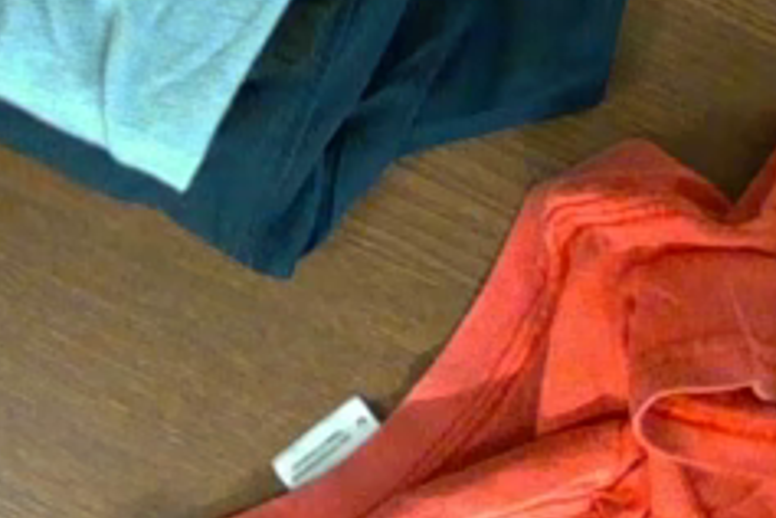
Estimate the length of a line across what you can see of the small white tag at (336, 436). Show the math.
Physical size ≈ 3.3 cm
Endpoints: (281, 480), (369, 412)
Apparent size = √((369 - 281)² + (480 - 412)²) = 111 px
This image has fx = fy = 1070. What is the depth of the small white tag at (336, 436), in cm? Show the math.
Distance from the camera = focal length · physical size / apparent size = 1070 · 3.3 / 111 = 31.8 cm
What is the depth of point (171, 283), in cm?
31.5
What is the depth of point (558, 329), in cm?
29.7
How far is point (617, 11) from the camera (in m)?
0.29
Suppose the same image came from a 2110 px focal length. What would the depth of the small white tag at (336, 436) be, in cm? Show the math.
Distance from the camera = focal length · physical size / apparent size = 2110 · 3.3 / 111 = 62.7 cm
